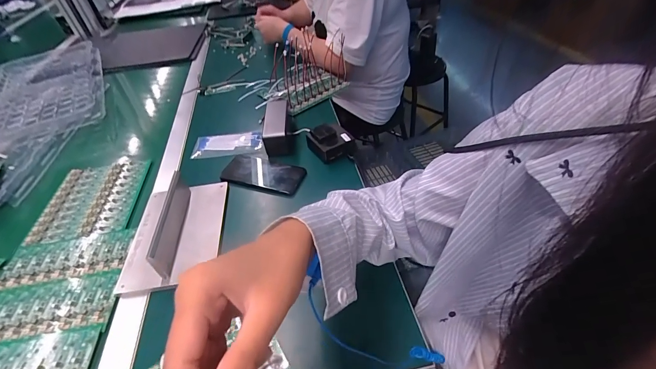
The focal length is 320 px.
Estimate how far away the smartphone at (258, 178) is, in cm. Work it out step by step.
Edges: (226, 165), (301, 182)
Actual size parallel to the image plane ≈ 14.3 cm
Size in pixels = √((301 - 226)² + (182 - 165)²) = 77 px
Depth = focal length × actual size / size in pixels = 320 × 14.3 / 77 = 59.4 cm
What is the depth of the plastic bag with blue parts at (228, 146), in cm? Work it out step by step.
Edges: (194, 147), (263, 143)
Actual size parallel to the image plane ≈ 14.7 cm
Size in pixels = √((263 - 194)² + (147 - 143)²) = 69 px
Depth = focal length × actual size / size in pixels = 320 × 14.7 / 69 = 68.2 cm
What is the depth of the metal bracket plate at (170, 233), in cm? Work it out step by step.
Edges: (178, 171), (131, 293)
Actual size parallel to the image plane ≈ 20.7 cm
Size in pixels = √((178 - 131)² + (293 - 171)²) = 131 px
Depth = focal length × actual size / size in pixels = 320 × 20.7 / 131 = 50.6 cm
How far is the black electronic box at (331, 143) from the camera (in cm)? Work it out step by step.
Edges: (309, 149), (350, 134)
Actual size parallel to the image plane ≈ 8.5 cm
Size in pixels = √((350 - 309)² + (149 - 134)²) = 44 px
Depth = focal length × actual size / size in pixels = 320 × 8.5 / 44 = 61.8 cm
